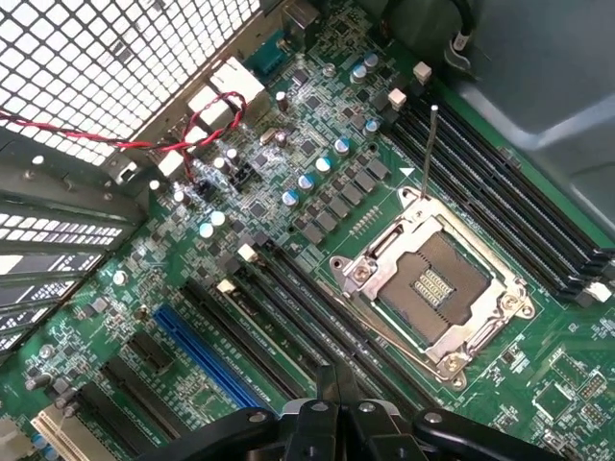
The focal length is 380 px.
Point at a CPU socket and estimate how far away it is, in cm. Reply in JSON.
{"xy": [438, 288], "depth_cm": 21.4}
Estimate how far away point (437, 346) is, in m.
0.207
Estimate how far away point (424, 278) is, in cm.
21.3
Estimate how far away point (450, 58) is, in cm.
20.2
